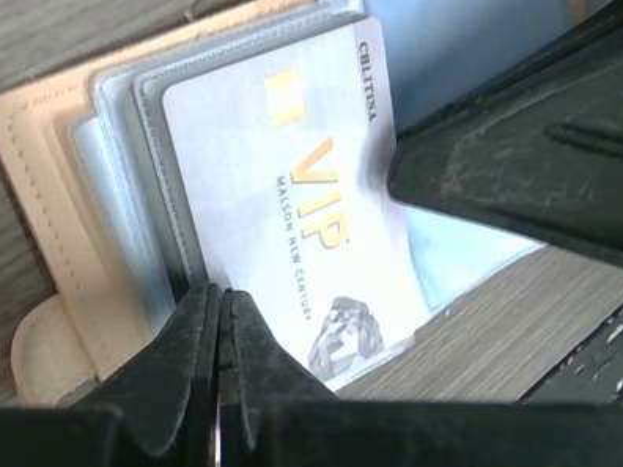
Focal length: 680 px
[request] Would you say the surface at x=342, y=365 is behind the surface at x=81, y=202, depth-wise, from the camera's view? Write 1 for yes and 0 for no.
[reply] 1
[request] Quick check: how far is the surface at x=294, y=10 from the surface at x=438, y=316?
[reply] 10.8 cm
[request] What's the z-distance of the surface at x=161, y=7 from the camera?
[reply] 13.2 cm
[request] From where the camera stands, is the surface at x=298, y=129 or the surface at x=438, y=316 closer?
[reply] The surface at x=298, y=129
